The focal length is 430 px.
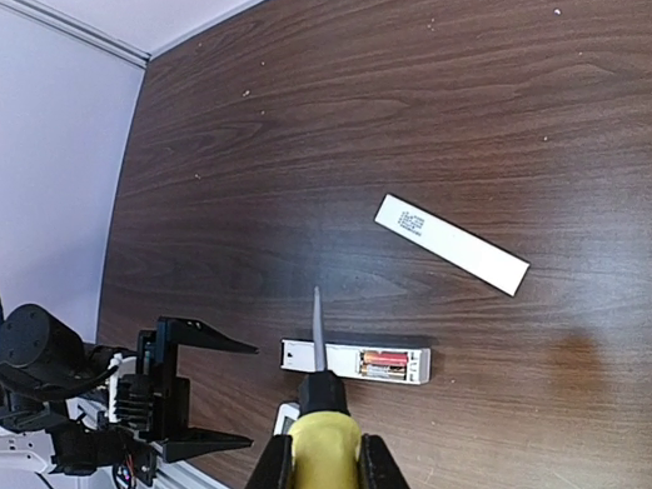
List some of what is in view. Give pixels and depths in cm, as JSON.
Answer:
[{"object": "yellow-handled screwdriver", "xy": [319, 432], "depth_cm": 9.2}]

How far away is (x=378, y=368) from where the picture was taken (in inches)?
14.11

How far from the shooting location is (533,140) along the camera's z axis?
32.9 cm

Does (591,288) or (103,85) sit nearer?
(591,288)

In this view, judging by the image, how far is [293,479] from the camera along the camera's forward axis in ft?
0.25

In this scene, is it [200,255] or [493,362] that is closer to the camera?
[493,362]

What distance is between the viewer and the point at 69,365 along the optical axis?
299mm

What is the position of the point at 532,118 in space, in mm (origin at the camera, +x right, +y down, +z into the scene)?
(182, -110, 332)

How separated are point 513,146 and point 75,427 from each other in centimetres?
68.3

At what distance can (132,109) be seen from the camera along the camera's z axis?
2.742ft

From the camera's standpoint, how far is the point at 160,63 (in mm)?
762

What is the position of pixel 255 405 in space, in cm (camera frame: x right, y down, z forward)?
(-8.0, 18.6, 46.2)

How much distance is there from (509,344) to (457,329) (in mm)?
48

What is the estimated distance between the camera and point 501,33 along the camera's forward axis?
0.36 meters

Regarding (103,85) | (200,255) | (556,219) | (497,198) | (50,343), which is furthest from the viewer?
(103,85)

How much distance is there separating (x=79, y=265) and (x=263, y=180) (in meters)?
0.49

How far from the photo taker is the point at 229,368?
495 millimetres

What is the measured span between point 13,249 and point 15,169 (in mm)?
149
